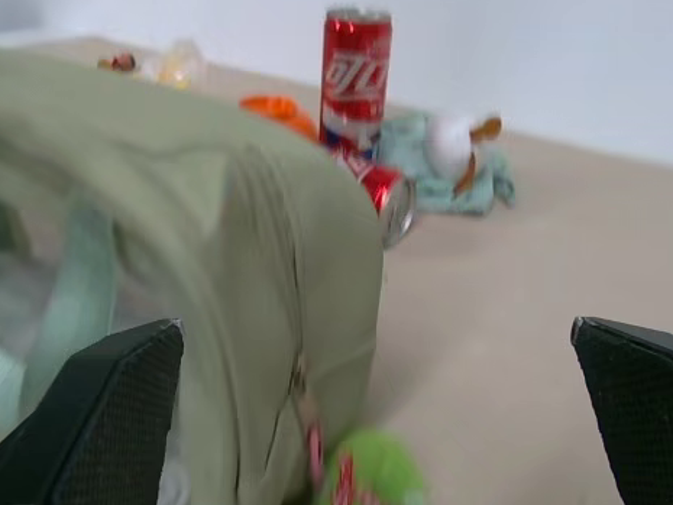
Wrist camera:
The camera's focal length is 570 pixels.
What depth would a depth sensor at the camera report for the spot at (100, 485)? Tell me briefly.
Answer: The spot at (100, 485) is at a depth of 2.6 inches.
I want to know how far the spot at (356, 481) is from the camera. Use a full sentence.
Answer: The photo places the spot at (356, 481) at a depth of 8.5 inches.
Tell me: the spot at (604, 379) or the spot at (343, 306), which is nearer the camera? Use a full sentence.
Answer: Looking at the spot at (604, 379) and the spot at (343, 306), the camera sits closer to the spot at (604, 379).
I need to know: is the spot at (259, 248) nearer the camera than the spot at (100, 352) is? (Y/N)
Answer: N.
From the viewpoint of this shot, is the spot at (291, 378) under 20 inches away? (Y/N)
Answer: Y.
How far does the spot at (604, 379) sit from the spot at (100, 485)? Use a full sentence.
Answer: Taking depth into account, the spot at (100, 485) and the spot at (604, 379) are 3.0 inches apart.
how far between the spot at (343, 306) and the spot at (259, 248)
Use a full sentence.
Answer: Measured in 3D, the distance from the spot at (343, 306) to the spot at (259, 248) is 1.9 inches.
